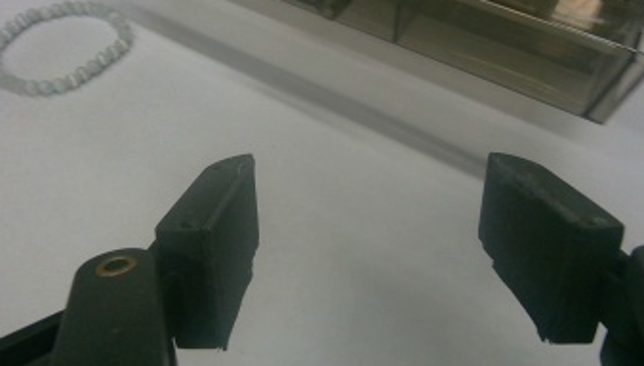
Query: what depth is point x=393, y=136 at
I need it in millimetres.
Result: 177 mm
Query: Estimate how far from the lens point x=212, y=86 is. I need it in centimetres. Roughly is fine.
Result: 19 cm
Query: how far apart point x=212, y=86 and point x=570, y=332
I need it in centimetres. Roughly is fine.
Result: 17 cm
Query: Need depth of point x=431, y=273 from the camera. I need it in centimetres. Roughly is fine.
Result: 15 cm
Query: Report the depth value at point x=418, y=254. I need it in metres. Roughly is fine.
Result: 0.15 m
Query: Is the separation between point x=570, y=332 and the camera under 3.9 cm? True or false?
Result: false
